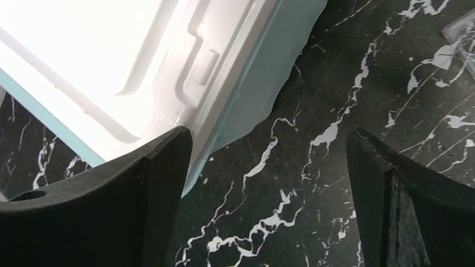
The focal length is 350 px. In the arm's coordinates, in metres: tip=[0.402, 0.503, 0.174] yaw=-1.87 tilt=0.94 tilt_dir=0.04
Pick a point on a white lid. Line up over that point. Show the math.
White lid: at (120, 37)
Spot straight below the gripper: (347, 112)
Offset right in the image ≈ -0.073 m
Offset up in the image ≈ 0.046 m
Image right, in the arm's axes = (cos(yaw), sin(yaw)) = (cos(-1.87), sin(-1.87)) = (-0.295, -0.956)
Image up, in the arm's axes = (-sin(yaw), cos(yaw)) = (0.956, -0.295)
Move = offset right * image right + offset up * image up = -0.073 * (-0.295, -0.956) + 0.046 * (0.956, -0.295) = (0.066, 0.056) m
New position = tip + move = (0.402, 0.503) + (0.066, 0.056) = (0.468, 0.559) m
Distance to move = sqrt(0.066^2 + 0.056^2) = 0.087 m
Lined up before moving (within 0.02 m)? 0.087 >= 0.02, so no
